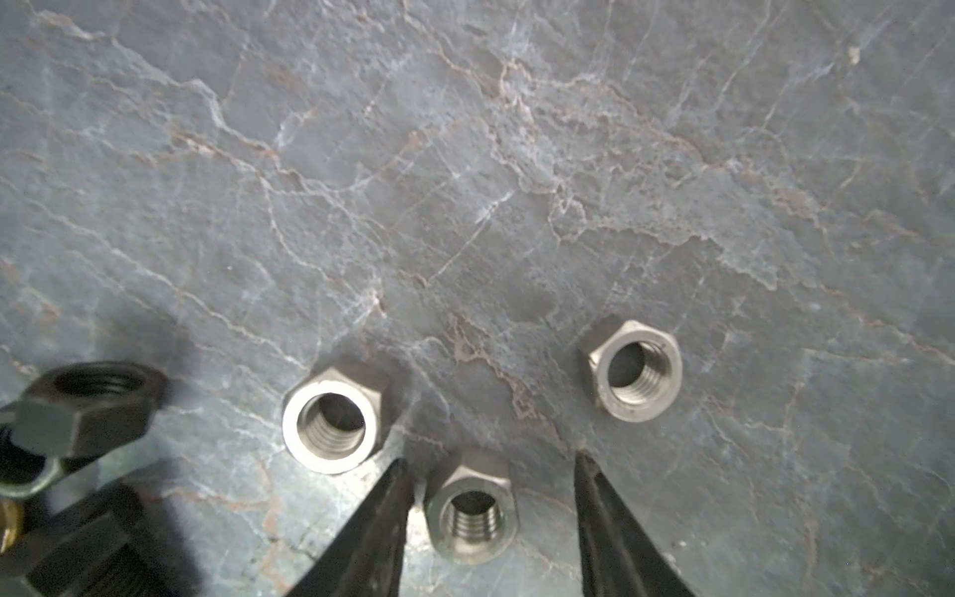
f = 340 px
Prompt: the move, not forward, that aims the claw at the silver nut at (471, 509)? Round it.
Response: Left 1 cm, down 1 cm

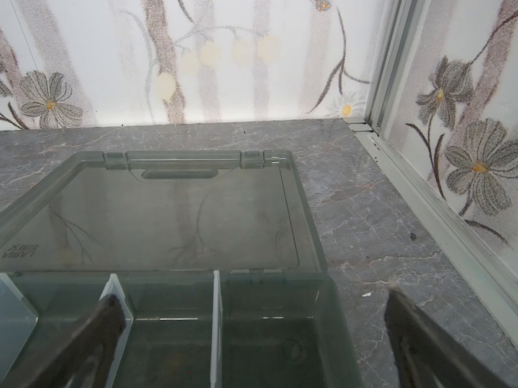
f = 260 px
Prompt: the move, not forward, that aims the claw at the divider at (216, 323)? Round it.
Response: Left 2 cm, down 5 cm

